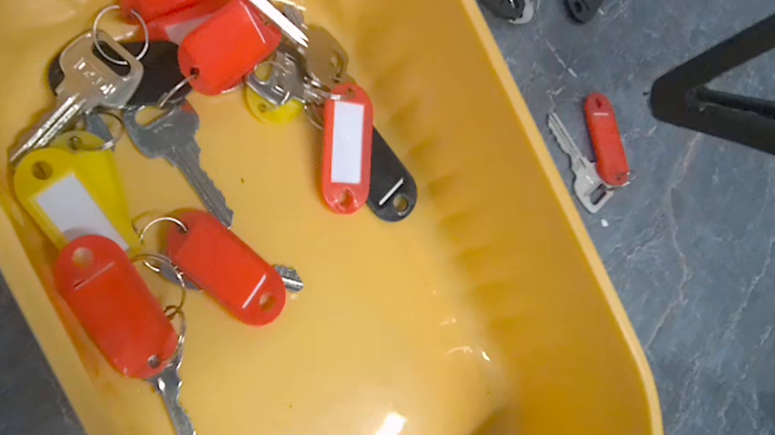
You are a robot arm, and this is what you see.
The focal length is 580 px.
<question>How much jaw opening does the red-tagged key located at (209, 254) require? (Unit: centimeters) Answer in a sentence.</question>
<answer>In reality, the red-tagged key located at (209, 254) is 2.1 centimeters wide.</answer>
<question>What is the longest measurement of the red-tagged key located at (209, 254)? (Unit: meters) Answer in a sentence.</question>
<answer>The span of the red-tagged key located at (209, 254) along its longest direction is 0.050 meters.</answer>
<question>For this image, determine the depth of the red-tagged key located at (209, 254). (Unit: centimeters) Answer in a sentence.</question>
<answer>The red-tagged key located at (209, 254) sits 20.2 centimeters from the camera.</answer>
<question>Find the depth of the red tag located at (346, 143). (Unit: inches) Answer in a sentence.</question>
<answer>The depth of the red tag located at (346, 143) is 9.0 inches.</answer>
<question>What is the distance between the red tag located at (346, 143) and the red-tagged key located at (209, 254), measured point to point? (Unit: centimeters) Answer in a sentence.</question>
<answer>distance from the red tag located at (346, 143) to the red-tagged key located at (209, 254) is roughly 6.9 centimeters</answer>
